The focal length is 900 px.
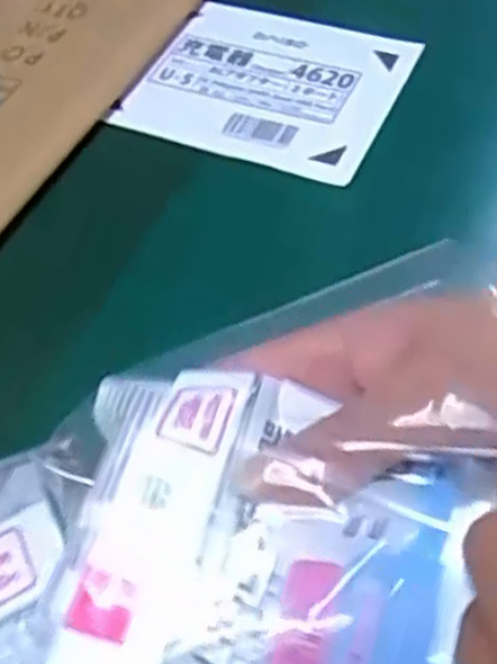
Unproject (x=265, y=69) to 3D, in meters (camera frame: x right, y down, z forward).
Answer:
(0.009, -0.134, 0.446)

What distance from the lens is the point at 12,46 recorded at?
46.1cm

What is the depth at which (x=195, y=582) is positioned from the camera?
232 mm

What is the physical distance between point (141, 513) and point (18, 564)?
0.042 m

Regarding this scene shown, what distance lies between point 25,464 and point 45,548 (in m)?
0.049

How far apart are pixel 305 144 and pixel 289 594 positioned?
0.760ft

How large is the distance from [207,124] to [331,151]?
64mm

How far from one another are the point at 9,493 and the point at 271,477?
95 millimetres

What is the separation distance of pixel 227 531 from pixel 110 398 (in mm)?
59

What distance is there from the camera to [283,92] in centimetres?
43.4

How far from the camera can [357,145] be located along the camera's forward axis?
0.405 meters

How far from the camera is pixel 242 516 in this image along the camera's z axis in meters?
0.241

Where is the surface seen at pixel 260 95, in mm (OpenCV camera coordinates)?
(6, -117, 436)

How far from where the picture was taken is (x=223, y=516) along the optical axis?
242mm

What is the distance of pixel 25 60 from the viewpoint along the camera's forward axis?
0.449 metres

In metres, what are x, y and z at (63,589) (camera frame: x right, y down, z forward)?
(-0.042, 0.059, 0.225)

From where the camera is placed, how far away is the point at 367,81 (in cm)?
43.1

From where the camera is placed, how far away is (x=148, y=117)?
43.2 cm
